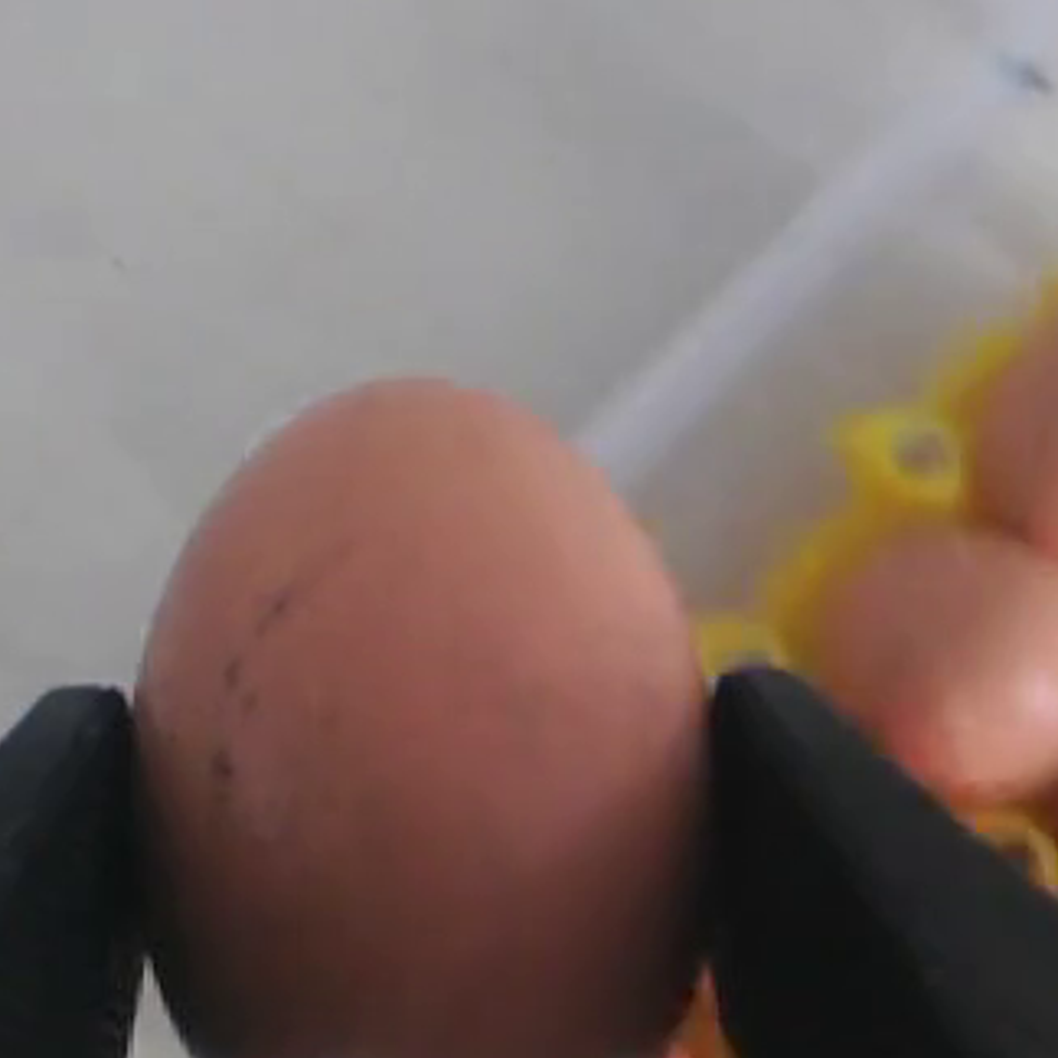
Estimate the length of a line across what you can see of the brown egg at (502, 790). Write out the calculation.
Actual span ≈ 3.6 cm
Endpoints: (145, 790), (703, 790)
Span in pixels = 703 - 145 = 558 px
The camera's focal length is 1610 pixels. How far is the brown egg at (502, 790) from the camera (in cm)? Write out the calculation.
Distance from the camera = focal length · actual span / span in pixels = 1610 · 3.6 / 558 = 10.4 cm
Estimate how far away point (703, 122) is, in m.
0.341
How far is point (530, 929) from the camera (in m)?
0.096
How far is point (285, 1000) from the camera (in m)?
0.098
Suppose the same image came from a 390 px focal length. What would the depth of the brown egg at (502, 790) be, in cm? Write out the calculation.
Distance from the camera = focal length · actual span / span in pixels = 390 · 3.6 / 558 = 2.5 cm
